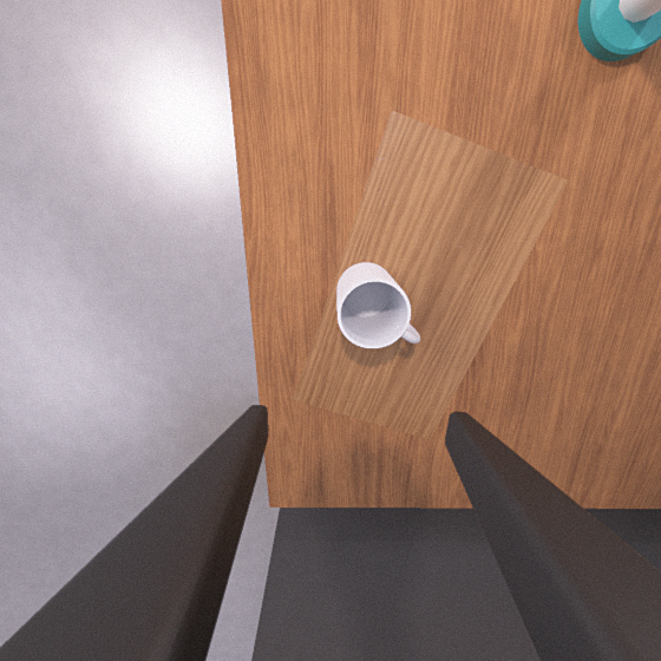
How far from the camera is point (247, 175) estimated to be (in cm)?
39.1

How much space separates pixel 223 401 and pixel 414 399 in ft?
3.135

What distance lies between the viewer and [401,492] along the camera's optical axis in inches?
21.84

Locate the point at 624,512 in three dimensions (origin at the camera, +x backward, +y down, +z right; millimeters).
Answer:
(-716, 395, 638)

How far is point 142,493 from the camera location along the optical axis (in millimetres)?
1428

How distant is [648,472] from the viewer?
1.753 feet

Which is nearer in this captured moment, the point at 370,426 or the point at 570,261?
the point at 570,261

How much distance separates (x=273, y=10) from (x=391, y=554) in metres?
0.832

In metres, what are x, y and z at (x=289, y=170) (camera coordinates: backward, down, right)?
(-0.389, -0.188, -0.048)

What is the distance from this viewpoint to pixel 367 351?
467mm

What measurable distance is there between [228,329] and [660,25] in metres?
1.123

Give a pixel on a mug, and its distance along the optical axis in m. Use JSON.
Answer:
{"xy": [373, 307], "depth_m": 0.440}

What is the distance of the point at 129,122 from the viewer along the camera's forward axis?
95.0cm

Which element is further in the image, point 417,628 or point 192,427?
point 192,427

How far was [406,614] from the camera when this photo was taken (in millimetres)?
540

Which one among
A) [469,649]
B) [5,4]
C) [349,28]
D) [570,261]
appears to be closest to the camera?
[349,28]

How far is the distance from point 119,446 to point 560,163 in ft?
5.319

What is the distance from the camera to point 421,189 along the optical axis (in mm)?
394
